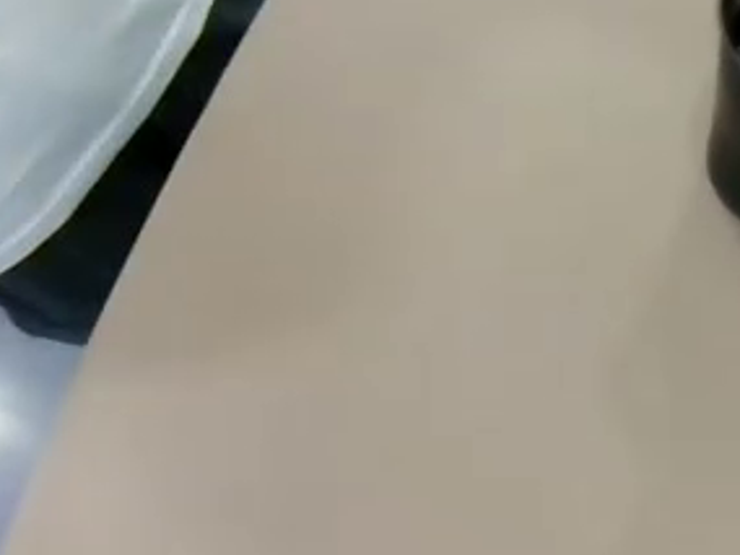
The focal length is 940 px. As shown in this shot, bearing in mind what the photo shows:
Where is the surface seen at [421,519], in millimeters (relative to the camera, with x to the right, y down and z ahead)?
(20, 96, 365)

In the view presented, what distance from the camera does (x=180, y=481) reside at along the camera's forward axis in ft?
1.318

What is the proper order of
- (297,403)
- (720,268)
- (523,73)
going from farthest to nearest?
(523,73) → (297,403) → (720,268)

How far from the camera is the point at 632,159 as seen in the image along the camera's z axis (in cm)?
40.2

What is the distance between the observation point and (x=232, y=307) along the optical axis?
16.87 inches

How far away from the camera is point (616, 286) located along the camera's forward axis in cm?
38.1

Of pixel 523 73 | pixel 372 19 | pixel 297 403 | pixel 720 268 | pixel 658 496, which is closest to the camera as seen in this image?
pixel 658 496

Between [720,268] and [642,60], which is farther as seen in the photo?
[642,60]

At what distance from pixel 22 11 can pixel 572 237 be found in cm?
35.9

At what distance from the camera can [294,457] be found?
1.282 feet

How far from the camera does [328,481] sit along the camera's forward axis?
1.255 feet

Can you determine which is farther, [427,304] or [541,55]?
[541,55]

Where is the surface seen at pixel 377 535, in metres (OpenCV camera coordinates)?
(0.002, 0.103, 0.367)

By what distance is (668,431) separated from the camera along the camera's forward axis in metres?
0.351

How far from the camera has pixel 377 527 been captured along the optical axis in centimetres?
36.8

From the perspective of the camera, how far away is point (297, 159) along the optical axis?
1.479 feet

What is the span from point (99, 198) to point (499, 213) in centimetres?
35.1

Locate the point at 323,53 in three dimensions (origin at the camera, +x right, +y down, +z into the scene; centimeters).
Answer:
(-2.5, -11.5, 47.4)

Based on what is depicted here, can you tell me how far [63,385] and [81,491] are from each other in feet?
3.995

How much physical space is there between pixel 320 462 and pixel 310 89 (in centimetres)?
18.9

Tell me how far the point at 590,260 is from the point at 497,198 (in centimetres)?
5.2

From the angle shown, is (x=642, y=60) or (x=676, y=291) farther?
(x=642, y=60)

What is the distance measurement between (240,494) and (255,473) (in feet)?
0.037
